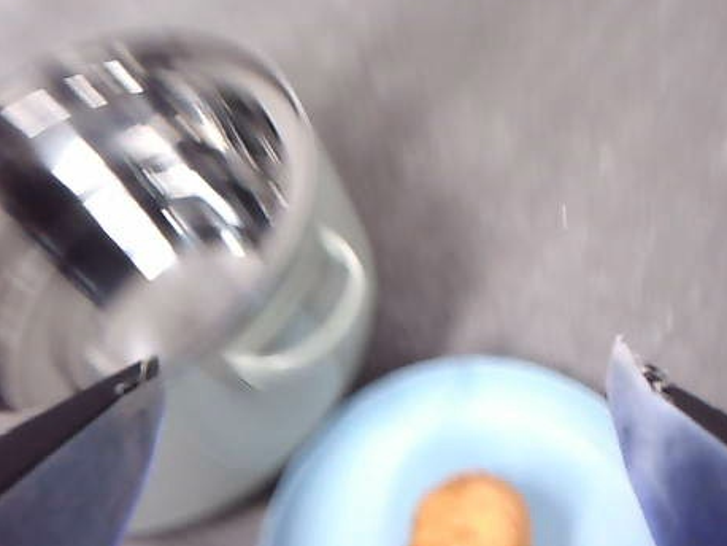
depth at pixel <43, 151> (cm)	41.0
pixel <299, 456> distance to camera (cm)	37.5
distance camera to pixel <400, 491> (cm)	36.5
